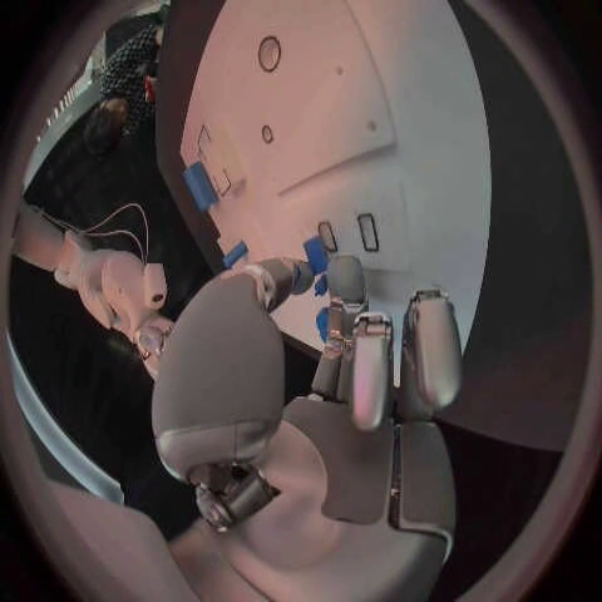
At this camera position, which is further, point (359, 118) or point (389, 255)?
point (389, 255)

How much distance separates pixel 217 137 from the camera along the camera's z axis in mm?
133

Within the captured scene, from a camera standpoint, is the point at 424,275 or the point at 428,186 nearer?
the point at 428,186

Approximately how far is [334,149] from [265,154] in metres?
0.07

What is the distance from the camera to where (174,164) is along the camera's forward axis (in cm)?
28.3

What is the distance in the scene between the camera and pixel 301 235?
0.489 ft

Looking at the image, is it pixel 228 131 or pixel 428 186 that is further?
pixel 228 131

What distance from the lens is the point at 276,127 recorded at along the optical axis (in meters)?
0.10

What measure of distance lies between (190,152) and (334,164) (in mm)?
276

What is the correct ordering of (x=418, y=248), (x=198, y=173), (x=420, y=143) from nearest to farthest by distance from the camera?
(x=420, y=143), (x=418, y=248), (x=198, y=173)

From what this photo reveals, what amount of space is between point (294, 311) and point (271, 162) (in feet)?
0.60

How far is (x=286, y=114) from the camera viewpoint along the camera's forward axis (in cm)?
8.9

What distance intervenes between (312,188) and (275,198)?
1.77 inches

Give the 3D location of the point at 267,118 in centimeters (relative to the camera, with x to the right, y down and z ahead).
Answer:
(-2.7, -11.1, 9.9)

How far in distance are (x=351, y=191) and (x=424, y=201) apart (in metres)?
0.05

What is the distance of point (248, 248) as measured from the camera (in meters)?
0.23

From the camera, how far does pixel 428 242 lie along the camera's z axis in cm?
8.6

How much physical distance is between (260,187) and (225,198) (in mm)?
95

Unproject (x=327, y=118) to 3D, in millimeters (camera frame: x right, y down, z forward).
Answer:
(14, -86, 77)

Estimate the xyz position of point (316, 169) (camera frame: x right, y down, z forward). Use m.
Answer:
(0.008, -0.070, 0.101)

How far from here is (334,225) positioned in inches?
4.79

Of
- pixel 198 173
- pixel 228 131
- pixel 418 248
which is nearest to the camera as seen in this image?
pixel 418 248

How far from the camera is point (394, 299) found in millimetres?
131
